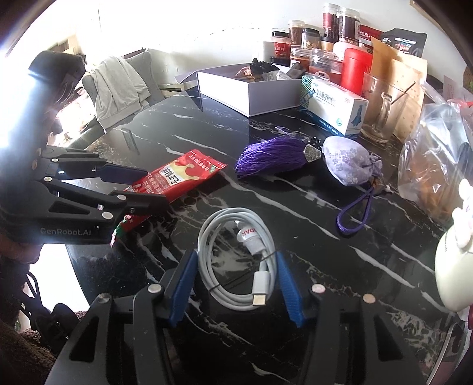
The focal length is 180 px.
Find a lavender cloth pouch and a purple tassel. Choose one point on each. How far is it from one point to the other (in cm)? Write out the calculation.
Lavender cloth pouch: pixel (348, 160), depth ≈ 14.7 cm
Purple tassel: pixel (280, 154), depth ≈ 16.8 cm
Gap in the image plane ≈ 6.6 cm
Depth gap = 16.8 - 14.7 = 2.1 cm
Distance = √(gap in the image plane² + depth gap²) = √(6.6² + 2.1²) = 6.9 cm
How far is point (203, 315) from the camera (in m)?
0.105
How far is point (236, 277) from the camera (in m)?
0.122
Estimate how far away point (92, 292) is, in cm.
11.0
